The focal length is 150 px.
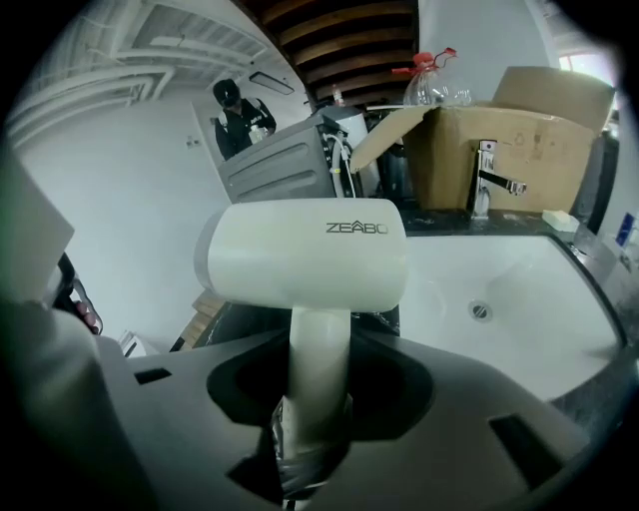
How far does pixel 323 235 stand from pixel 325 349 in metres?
0.06

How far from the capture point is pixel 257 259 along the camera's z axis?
0.243 ft

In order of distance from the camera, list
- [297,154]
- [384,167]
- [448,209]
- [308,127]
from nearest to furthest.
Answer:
[448,209] < [308,127] < [297,154] < [384,167]

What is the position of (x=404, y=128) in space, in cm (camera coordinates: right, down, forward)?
(16.7, -25.1, 22.3)

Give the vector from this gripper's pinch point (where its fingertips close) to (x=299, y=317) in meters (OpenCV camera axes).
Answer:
(-0.005, -0.018, -0.025)

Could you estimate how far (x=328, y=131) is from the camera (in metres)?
0.43

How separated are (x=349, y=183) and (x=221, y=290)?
0.54 meters

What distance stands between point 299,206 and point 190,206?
2051 millimetres

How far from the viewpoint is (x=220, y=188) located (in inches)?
68.10

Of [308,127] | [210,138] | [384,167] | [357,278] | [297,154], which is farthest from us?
[210,138]

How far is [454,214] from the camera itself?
0.29 meters

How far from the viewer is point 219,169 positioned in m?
0.56

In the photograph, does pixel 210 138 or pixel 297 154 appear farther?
pixel 210 138

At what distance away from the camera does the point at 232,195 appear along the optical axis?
62.6cm

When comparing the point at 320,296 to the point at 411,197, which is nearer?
the point at 320,296

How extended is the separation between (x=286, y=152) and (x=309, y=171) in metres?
0.10

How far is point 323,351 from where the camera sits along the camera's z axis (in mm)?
73

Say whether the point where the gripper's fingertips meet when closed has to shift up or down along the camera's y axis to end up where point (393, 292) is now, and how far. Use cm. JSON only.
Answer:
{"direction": "up", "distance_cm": 3.3}

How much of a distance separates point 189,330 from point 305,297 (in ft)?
5.52

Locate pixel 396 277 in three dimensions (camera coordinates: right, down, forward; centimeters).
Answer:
(3.8, 1.1, 6.9)

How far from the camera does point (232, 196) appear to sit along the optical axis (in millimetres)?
630

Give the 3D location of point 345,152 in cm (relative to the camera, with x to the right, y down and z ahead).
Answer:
(8.6, -34.8, 44.9)

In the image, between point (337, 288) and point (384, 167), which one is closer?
point (337, 288)

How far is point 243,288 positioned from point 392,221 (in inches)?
3.57

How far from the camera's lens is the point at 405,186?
44.15 inches

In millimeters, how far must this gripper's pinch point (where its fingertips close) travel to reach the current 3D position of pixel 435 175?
476

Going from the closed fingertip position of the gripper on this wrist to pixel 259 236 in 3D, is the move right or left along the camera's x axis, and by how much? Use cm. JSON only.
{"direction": "left", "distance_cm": 2.5}
